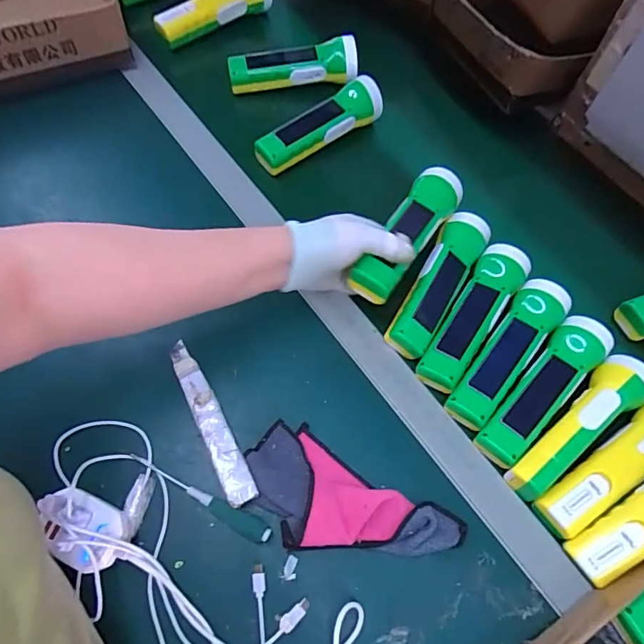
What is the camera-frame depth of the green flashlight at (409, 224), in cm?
47.9
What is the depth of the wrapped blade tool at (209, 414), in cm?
44.6
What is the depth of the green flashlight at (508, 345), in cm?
47.5
